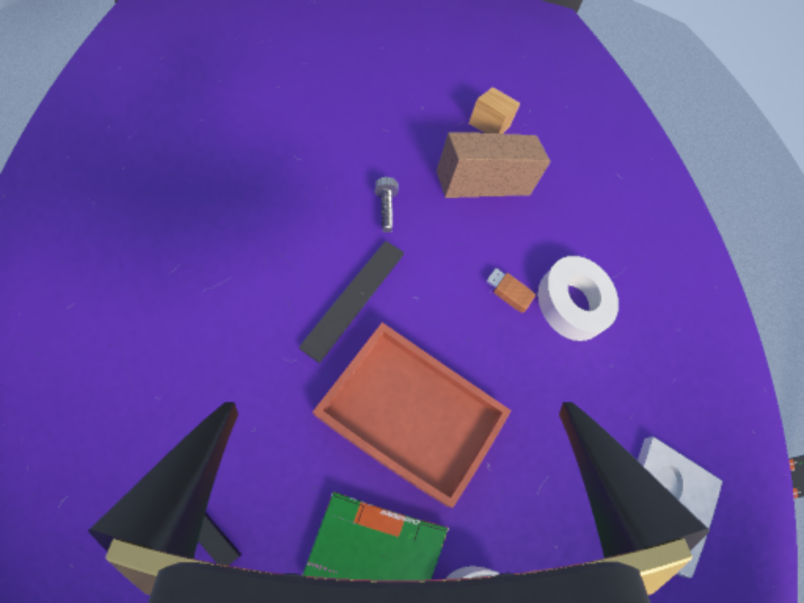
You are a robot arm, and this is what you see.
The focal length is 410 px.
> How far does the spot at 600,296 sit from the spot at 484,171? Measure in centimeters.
14 centimeters.
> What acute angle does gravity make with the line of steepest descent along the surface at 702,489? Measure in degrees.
90 deg.
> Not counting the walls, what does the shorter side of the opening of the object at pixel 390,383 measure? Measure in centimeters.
7 centimeters.
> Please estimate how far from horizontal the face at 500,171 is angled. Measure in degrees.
90 deg.
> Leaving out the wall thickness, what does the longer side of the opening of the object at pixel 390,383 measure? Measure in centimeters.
9 centimeters.
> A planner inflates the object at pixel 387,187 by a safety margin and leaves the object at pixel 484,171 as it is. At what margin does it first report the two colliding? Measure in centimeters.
4 centimeters.
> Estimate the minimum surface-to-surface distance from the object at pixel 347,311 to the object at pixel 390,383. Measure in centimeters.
2 centimeters.
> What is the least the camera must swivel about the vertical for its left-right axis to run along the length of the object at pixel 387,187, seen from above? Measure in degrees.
88 deg.
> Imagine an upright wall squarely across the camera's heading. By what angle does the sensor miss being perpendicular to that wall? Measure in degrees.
26 deg.
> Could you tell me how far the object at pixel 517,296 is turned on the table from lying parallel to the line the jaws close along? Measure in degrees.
37 deg.
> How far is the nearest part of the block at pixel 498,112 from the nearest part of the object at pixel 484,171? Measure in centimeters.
4 centimeters.
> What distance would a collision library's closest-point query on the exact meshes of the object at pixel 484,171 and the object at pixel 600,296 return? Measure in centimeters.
8 centimeters.
